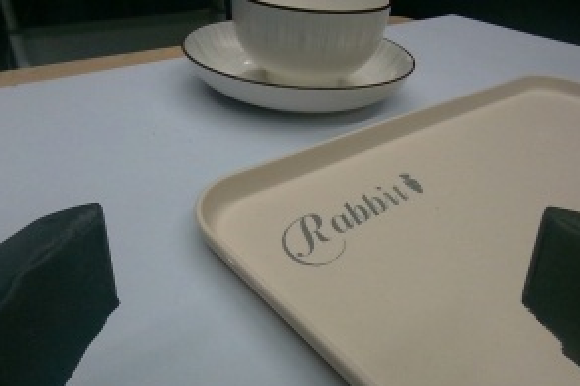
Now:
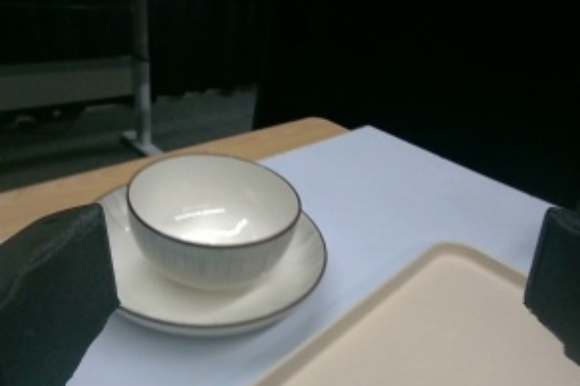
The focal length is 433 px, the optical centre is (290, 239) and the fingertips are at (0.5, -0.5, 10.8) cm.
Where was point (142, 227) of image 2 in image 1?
[244, 4]
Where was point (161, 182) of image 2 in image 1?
out of view
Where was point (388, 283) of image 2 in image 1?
[476, 93]
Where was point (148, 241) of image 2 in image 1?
[251, 20]
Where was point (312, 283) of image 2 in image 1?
[400, 73]
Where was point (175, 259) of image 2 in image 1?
[277, 30]
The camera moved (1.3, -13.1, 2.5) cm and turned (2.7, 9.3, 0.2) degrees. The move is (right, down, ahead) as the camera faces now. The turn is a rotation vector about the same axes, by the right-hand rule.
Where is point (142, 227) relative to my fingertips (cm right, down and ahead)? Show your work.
Match in image 1: (244, 4)
Lens distortion: small
Corrected for the turn = (244, 4) rotated by (-2.7, -9.3, -0.2) degrees = (172, 23)
Disparity in y = 23 - 227 = -204 px
Pixels from centre = 23 - 239 = -216 px
Depth = (focal length * move down - pixels from centre * move ahead) / disparity = (433 * (-13.1) - (-216) * 2.5) / (-204) = (-5672.3 - (-540)) / (-204) = -5132.3 / (-204) = 25.2 cm
Right of the camera = (x - centre x) * depth / focal length = (142 - 290) * 25.2 / 433 = -8.6 cm
Down from the camera = (y - centre y) * depth / focal length = (227 - 239) * 25.2 / 433 = -0.7 cm
Offset = (right, down, depth) - fingertips = (-8.6, -0.7, 25.2) - (0.5, -0.5, 10.8) = (-9.1, -0.2, 14.4) cm
Between the fingers? no
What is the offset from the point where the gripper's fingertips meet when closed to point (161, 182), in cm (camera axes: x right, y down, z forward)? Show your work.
Match in image 1: out of view, so can't triangulate
Depth by eye ≈ 31.2 cm
Right of the camera = (x - centre x) * depth / focal length = (161 - 290) * 31.2 / 433 = -9.3 cm
Down from the camera = (y - centre y) * depth / focal length = (182 - 239) * 31.2 / 433 = -4.1 cm
Offset = (right, down, depth) - fingertips = (-9.3, -4.1, 31.2) - (0.5, -0.5, 10.8) = (-9.8, -3.6, 20.4) cm
Between the fingers? no
